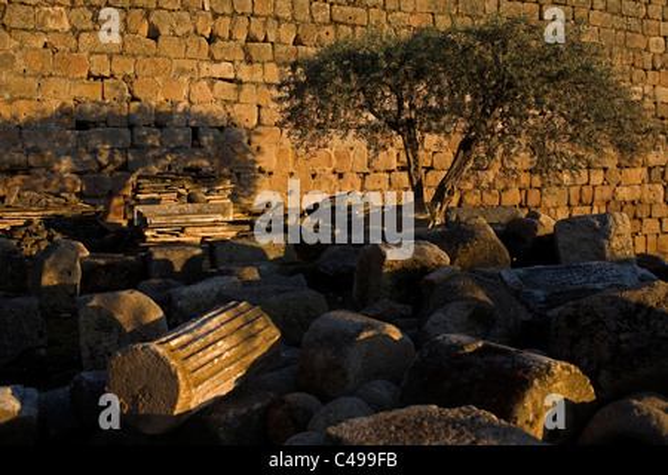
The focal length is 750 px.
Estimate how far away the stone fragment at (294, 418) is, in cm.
390.8
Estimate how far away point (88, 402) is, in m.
4.250
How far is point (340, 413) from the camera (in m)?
3.670
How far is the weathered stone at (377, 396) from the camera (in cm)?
401.2
